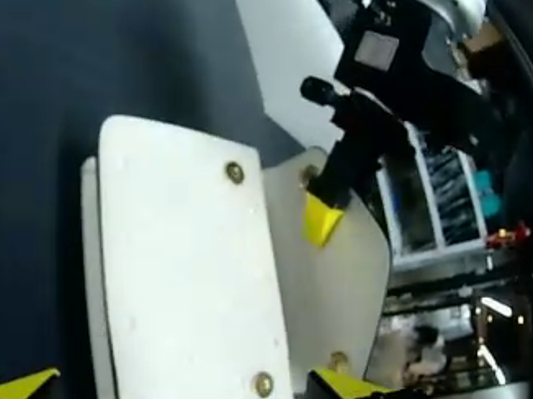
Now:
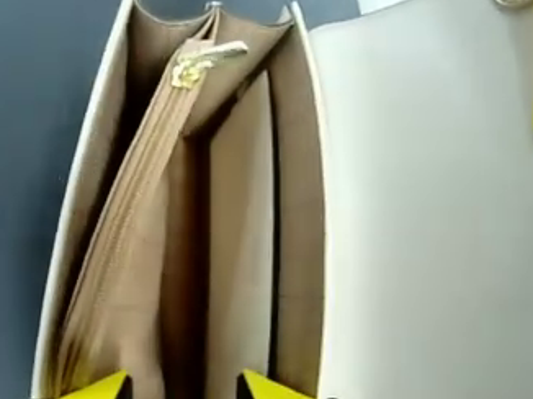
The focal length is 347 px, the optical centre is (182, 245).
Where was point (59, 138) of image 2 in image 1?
[68, 190]
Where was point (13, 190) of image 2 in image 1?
[38, 234]
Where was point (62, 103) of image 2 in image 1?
[66, 161]
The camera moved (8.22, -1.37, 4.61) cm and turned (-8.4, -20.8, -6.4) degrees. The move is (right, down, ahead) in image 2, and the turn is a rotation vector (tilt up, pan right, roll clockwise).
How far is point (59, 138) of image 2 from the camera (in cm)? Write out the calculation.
Match in image 1: (68, 190)
Lens distortion: too large to triangulate
Estimated depth ≈ 18.3 cm
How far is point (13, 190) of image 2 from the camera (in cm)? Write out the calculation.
Match in image 1: (38, 234)
Lens distortion: too large to triangulate
Estimated depth ≈ 17.1 cm
